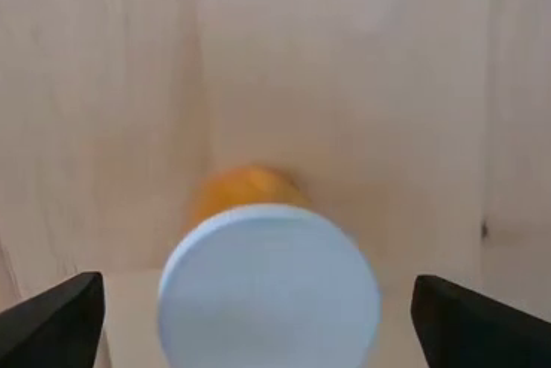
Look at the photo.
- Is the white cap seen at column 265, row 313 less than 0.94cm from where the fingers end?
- No
